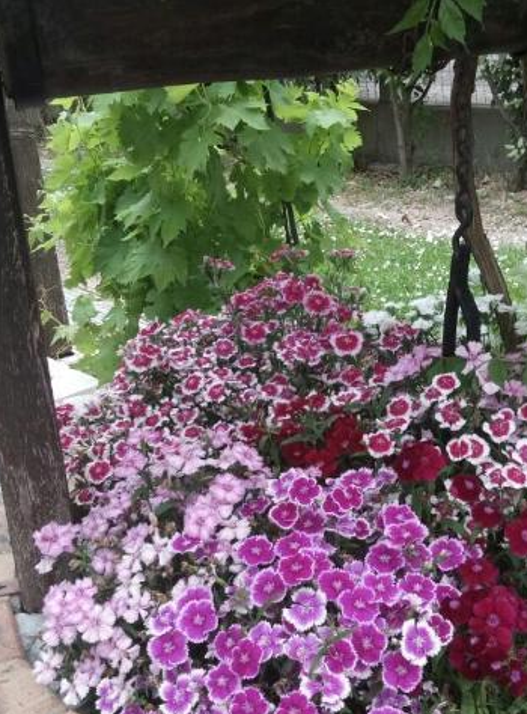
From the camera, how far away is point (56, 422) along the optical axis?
1.63 m

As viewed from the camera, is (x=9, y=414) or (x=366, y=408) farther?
(x=366, y=408)

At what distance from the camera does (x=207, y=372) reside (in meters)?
2.07

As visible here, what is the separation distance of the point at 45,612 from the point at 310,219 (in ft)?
6.43

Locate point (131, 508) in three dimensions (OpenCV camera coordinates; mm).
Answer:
(-220, 254, 1750)

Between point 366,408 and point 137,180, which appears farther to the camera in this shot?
point 137,180

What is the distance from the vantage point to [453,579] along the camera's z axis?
1.50m

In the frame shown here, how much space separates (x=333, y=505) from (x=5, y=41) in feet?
2.58

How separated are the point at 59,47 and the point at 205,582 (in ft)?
2.50

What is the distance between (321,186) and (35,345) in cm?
150

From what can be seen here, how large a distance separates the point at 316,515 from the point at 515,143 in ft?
19.7

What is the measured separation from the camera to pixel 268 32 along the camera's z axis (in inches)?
59.1

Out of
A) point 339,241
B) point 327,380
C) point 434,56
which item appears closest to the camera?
point 434,56

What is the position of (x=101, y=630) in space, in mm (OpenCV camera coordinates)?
(-228, 385, 1464)

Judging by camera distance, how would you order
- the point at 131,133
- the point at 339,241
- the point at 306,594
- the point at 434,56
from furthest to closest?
the point at 339,241 → the point at 131,133 → the point at 434,56 → the point at 306,594

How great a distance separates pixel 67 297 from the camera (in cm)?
663

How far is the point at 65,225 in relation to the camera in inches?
125

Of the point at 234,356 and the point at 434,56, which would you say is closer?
the point at 434,56

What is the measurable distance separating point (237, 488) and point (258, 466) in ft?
0.26

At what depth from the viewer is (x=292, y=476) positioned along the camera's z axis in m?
1.62

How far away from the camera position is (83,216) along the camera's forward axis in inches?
122

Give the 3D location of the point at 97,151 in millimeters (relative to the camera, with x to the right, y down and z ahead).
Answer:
(-463, -571, 3015)

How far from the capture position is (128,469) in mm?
1796
